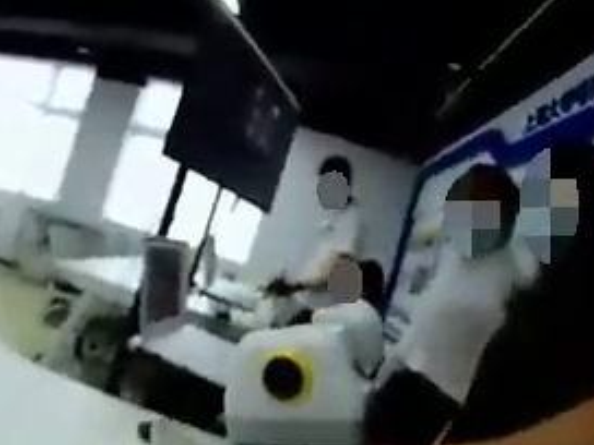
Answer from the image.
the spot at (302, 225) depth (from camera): 4460 millimeters
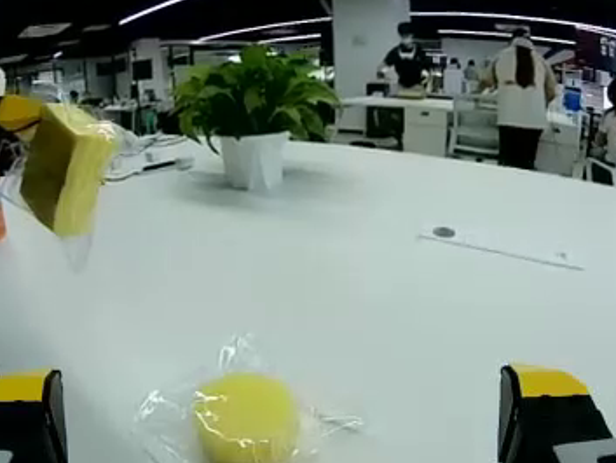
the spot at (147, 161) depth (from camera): 1158 millimeters
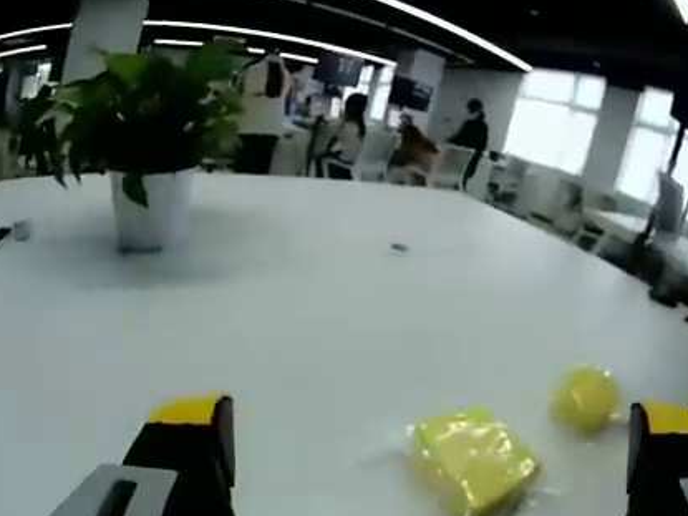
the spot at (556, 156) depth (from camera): 4128 millimeters
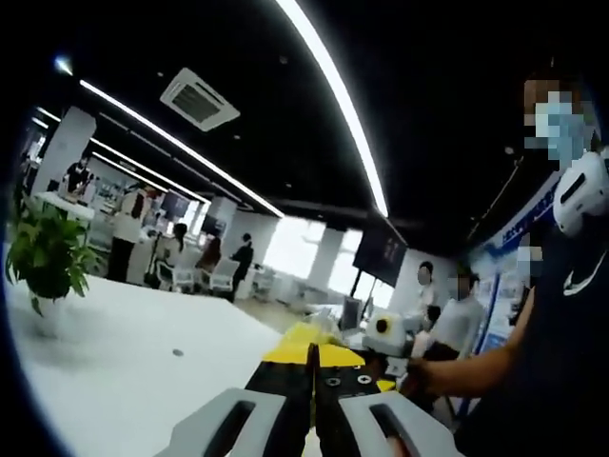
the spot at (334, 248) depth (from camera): 4936 millimeters
